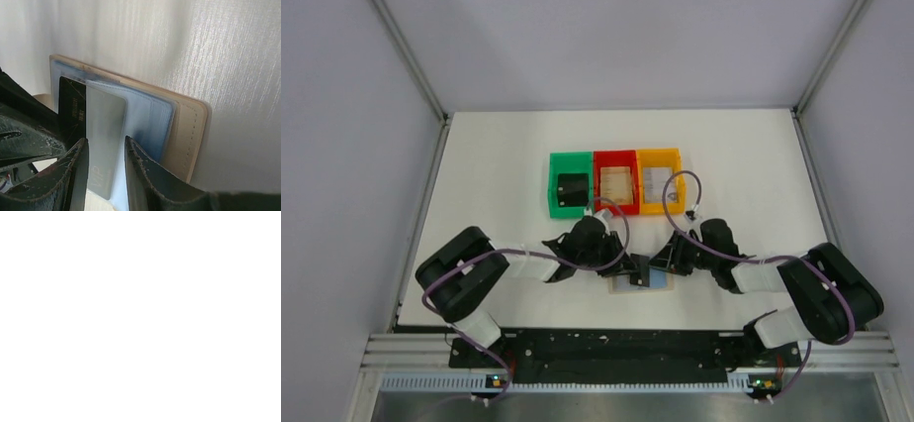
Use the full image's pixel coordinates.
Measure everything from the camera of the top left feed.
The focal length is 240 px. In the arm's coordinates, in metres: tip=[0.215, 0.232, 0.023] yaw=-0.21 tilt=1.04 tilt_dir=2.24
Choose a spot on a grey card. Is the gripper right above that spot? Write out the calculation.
Grey card: pixel (106, 123)
Spot straight below the gripper: (121, 138)
Gap right in the picture ≈ -0.014 m
Gap up in the picture ≈ 0.006 m
Picture right, in the arm's axes = (cos(yaw), sin(yaw)) = (cos(-0.21), sin(-0.21)) = (0.978, -0.208)
Picture up, in the arm's axes = (-sin(yaw), cos(yaw)) = (0.208, 0.978)
Move = gap right × picture right + gap up × picture up = -0.014 × (0.978, -0.208) + 0.006 × (0.208, 0.978) = (-0.012, 0.009) m
Goal = tip + move = (0.215, 0.232) + (-0.012, 0.009) = (0.203, 0.241) m
Distance to move = √((-0.012)² + 0.009²) = 0.015 m
Lined up (within 0.02 m)? 0.015 < 0.02, so yes
